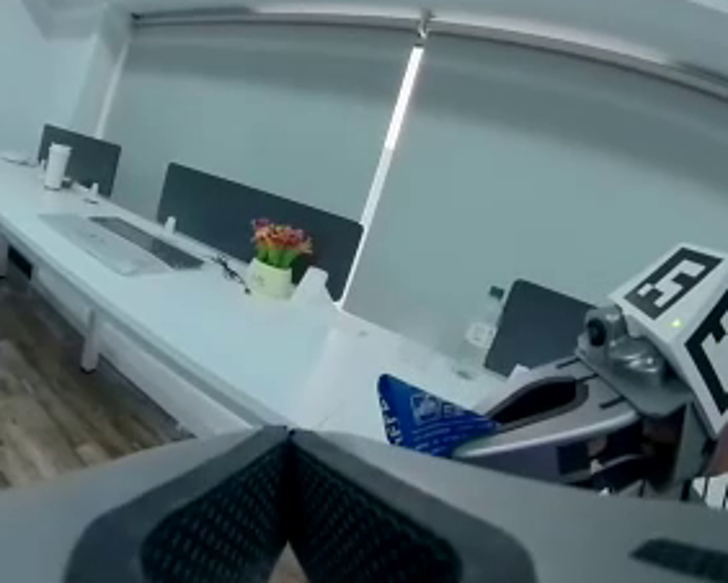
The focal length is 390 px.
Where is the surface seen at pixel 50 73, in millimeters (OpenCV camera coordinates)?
(-2019, -1414, 1790)

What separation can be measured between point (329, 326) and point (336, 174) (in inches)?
27.10

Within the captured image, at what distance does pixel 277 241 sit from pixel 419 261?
53.4 centimetres

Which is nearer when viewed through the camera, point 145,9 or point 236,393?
point 236,393

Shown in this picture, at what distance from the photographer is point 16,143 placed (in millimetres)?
1940

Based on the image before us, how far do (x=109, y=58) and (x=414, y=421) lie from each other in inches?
100.79

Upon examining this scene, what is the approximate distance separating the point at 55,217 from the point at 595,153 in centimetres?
163.3

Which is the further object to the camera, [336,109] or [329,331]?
[336,109]

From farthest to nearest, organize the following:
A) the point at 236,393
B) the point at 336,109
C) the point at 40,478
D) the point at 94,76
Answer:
1. the point at 94,76
2. the point at 336,109
3. the point at 40,478
4. the point at 236,393

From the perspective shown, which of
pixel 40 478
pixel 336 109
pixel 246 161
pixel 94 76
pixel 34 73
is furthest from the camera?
pixel 34 73

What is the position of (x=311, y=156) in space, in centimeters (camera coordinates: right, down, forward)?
(-19.4, -52.0, 142.5)

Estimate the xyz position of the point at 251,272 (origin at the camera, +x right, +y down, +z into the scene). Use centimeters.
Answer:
(-29.8, -4.9, 101.3)

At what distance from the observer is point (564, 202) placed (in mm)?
1153

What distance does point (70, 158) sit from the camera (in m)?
1.443

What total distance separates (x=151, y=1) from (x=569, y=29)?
201.3 centimetres

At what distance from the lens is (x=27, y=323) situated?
1553mm

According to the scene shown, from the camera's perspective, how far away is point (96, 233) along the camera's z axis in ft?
2.965

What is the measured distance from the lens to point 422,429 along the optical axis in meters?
0.222

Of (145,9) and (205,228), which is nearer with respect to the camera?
(205,228)

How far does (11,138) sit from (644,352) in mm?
3255

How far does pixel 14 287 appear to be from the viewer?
69.61 inches

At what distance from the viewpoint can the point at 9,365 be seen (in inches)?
48.75

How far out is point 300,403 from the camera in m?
0.566
